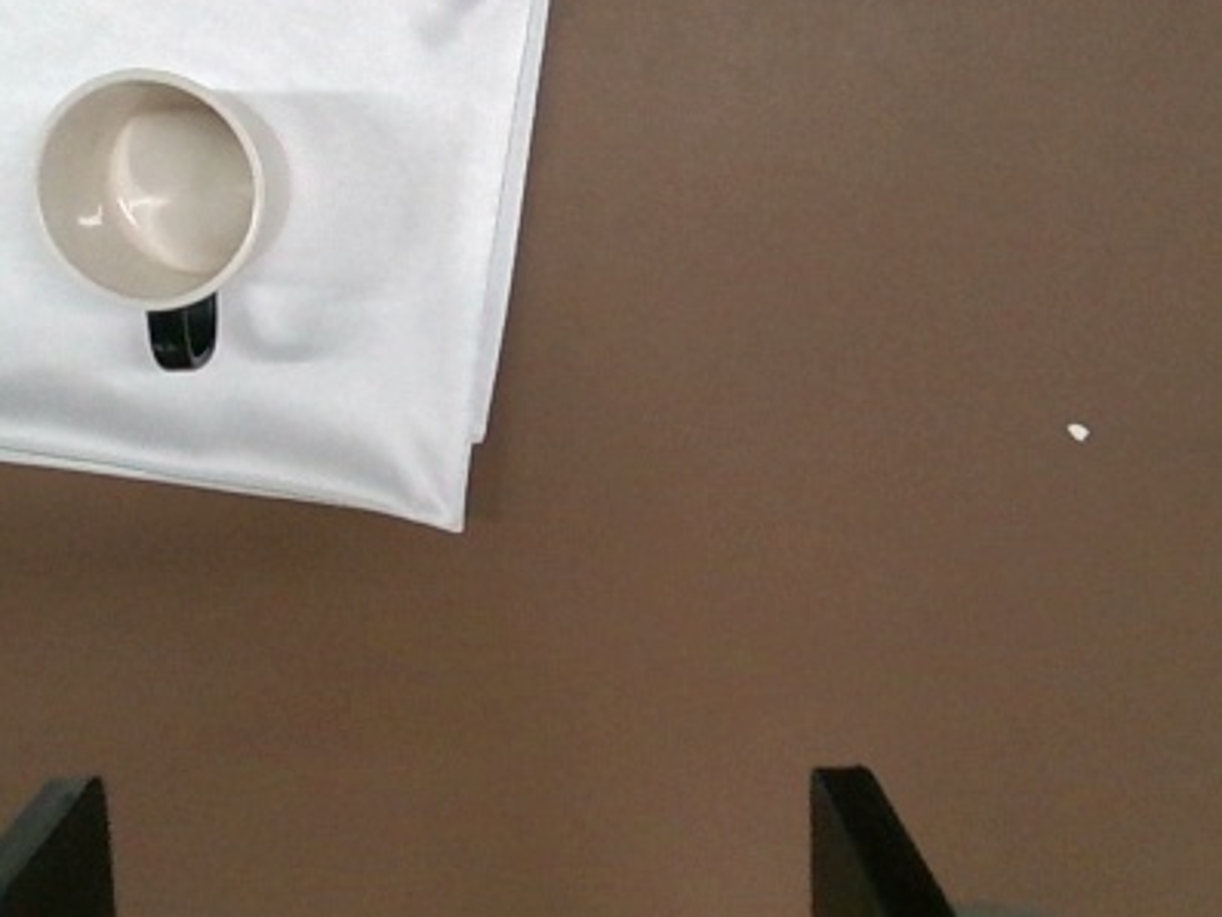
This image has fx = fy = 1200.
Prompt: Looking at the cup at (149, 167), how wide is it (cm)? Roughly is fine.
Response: Approximately 10 centimetres.

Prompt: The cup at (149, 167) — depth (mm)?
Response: Approximately 552 millimetres.

